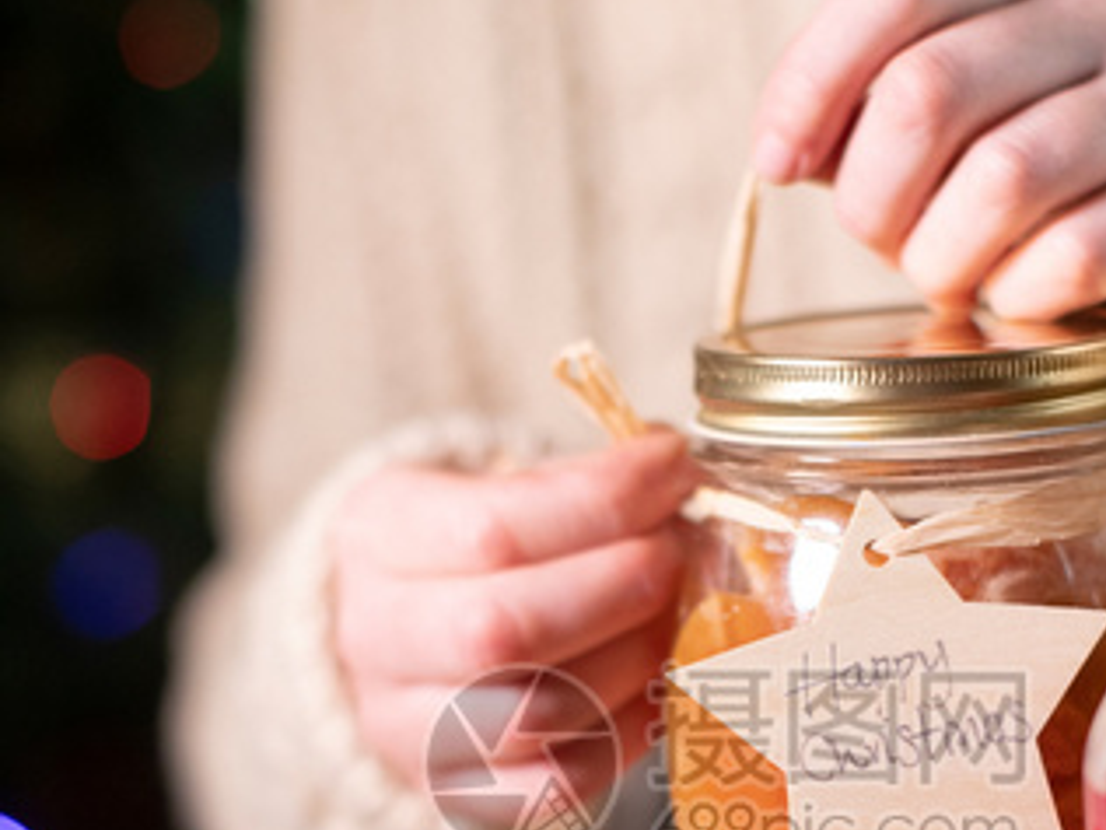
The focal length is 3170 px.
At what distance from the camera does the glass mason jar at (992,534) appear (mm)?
556 millimetres
